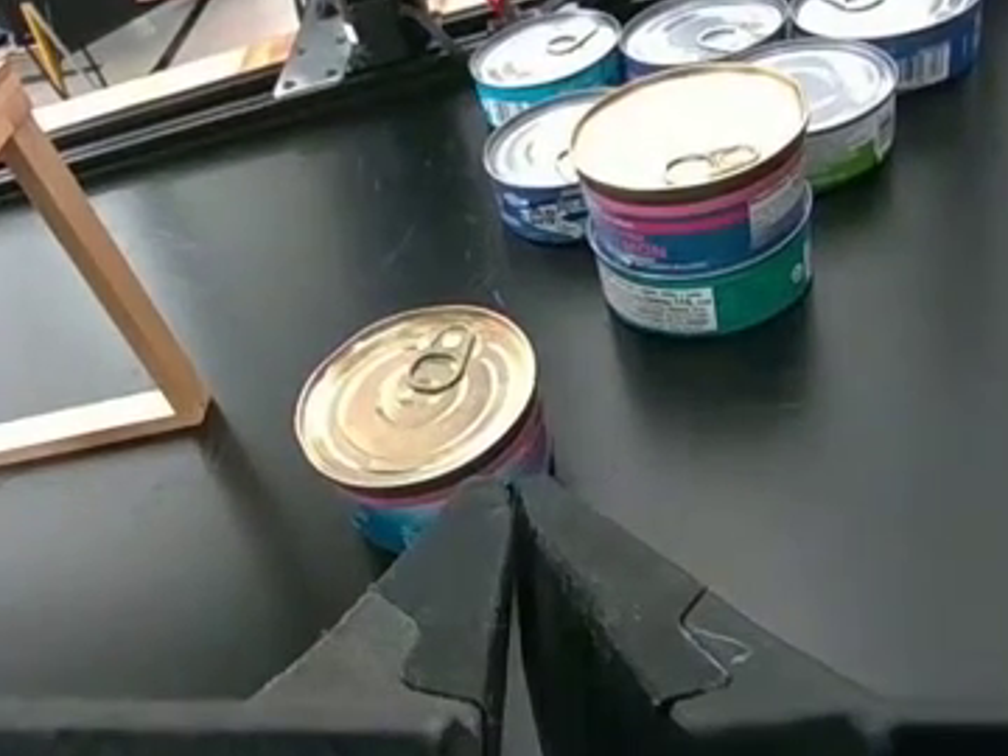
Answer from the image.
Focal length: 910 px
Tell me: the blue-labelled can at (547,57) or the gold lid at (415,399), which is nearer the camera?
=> The gold lid sits closer.
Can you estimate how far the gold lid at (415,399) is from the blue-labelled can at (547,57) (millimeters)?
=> Somewhere around 271 millimeters.
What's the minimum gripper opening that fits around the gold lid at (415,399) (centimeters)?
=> I'd say 8.5 centimeters.
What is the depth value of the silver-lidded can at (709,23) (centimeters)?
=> Estimated at 47.5 centimeters.
